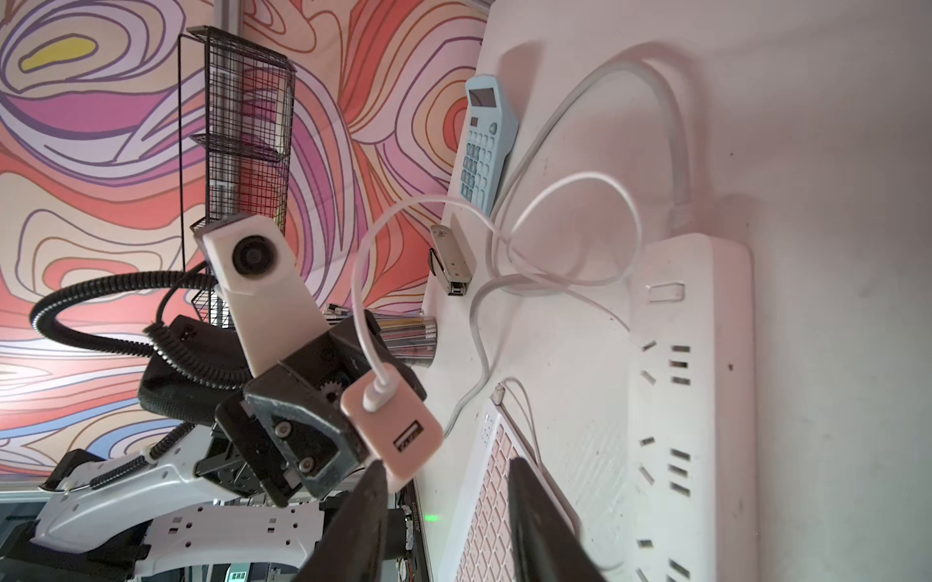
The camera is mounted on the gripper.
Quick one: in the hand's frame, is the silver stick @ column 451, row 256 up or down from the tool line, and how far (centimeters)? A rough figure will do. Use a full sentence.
The up/down move of the end effector in its own frame that lines it up with the silver stick @ column 451, row 256 is 8 cm down.

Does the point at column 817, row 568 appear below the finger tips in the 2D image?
Yes.

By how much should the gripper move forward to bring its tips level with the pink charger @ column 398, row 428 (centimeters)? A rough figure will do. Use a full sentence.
The pink charger @ column 398, row 428 lies ahead of the gripper tips, along the gripper axis, by 3 cm.

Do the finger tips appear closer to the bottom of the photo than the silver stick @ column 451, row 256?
Yes.

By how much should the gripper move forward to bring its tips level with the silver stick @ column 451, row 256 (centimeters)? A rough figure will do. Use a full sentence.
The silver stick @ column 451, row 256 lies ahead of the gripper tips, along the gripper axis, by 39 cm.

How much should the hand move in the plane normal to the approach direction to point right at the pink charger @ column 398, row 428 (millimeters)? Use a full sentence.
Aligning the claw with the pink charger @ column 398, row 428 in the end effector's frame takes 23 mm to the left and 21 mm down.

